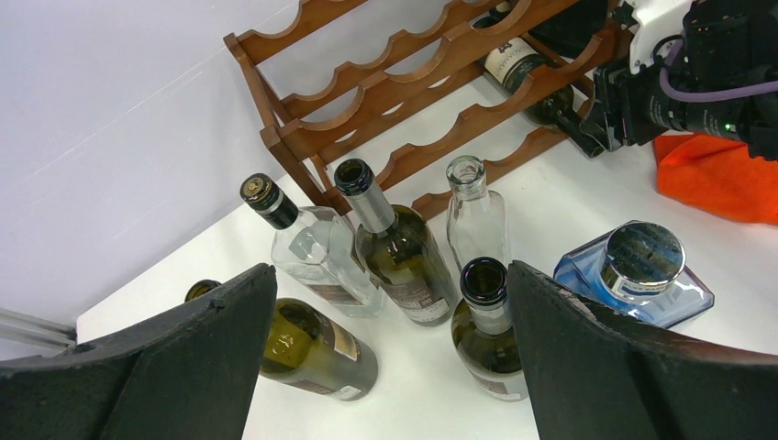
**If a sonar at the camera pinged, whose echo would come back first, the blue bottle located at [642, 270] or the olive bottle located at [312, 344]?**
The blue bottle

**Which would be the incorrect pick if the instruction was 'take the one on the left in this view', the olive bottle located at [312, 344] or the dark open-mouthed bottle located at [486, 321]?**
The dark open-mouthed bottle

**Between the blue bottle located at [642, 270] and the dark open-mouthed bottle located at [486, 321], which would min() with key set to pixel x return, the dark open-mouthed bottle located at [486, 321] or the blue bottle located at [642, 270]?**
The dark open-mouthed bottle

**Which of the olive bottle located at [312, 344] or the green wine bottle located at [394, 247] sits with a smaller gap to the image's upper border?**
The green wine bottle

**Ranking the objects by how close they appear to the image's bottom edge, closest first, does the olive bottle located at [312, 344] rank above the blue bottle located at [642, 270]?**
Yes

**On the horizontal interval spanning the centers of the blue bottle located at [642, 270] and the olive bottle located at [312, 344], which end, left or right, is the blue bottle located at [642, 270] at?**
Right

